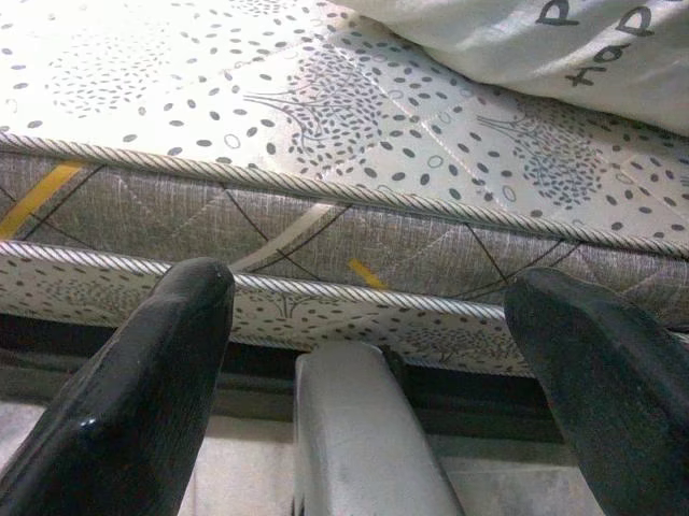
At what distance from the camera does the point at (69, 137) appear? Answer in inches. About 9.7 inches
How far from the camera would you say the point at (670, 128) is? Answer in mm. About 295 millimetres
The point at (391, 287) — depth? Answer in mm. About 288 millimetres
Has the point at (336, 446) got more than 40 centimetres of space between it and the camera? No
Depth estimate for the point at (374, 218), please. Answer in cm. About 25.7 centimetres
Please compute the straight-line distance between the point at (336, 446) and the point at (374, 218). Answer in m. About 0.126 metres
